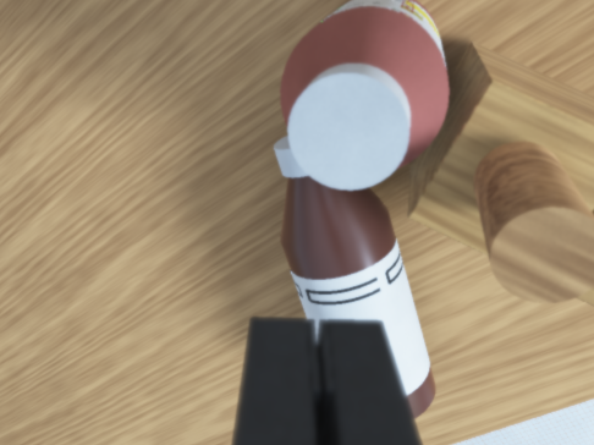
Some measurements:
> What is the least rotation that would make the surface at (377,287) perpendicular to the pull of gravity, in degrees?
Around 38 degrees
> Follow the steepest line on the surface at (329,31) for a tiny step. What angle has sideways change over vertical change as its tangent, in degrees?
Around 27 degrees
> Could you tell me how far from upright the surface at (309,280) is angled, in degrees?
Around 62 degrees
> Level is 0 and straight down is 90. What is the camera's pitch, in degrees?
Around 62 degrees
